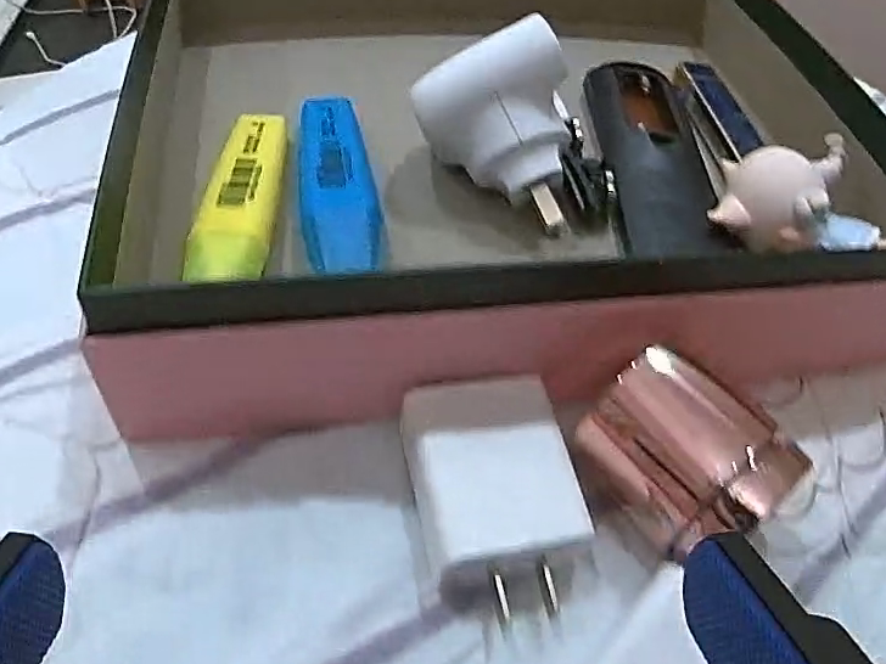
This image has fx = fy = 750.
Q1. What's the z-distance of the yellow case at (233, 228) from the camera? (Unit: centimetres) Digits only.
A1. 23

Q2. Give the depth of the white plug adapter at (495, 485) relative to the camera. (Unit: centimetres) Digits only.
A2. 18

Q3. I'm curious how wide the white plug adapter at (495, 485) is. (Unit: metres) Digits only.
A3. 0.04

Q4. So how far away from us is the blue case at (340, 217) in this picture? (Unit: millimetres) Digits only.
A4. 238

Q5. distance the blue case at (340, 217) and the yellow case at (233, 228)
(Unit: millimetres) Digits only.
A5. 34

